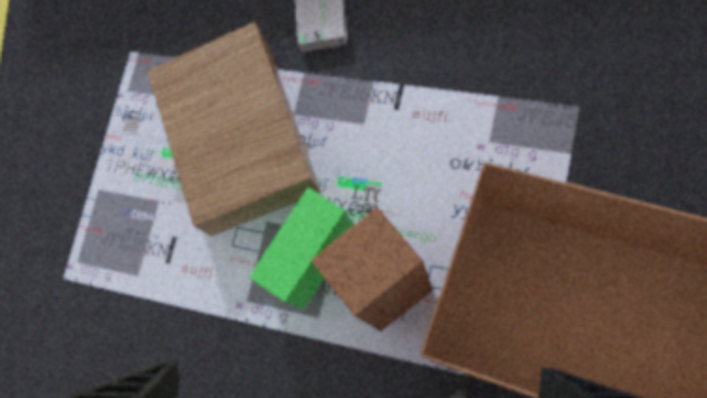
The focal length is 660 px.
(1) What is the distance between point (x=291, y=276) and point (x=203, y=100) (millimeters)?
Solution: 198 millimetres
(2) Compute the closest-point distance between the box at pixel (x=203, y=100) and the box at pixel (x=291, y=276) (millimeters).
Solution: 14 millimetres
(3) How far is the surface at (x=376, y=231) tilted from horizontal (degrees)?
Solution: 0°
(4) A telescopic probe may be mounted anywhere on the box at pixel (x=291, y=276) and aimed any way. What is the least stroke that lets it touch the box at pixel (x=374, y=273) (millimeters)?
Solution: 23 millimetres
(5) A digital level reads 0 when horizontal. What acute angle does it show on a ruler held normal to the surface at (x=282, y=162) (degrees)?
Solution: 90°
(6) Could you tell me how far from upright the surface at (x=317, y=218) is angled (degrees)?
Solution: 90°
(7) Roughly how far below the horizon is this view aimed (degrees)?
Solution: 72°
